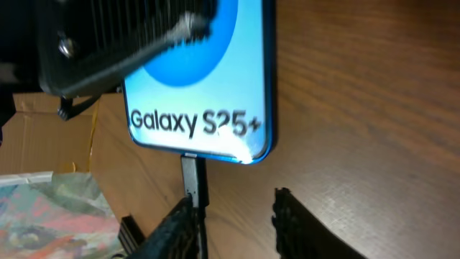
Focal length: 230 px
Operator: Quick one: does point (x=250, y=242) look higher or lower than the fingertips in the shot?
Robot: lower
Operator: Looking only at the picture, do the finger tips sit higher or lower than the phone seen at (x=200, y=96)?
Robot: lower
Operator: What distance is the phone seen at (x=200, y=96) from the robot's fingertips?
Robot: 4.8 centimeters
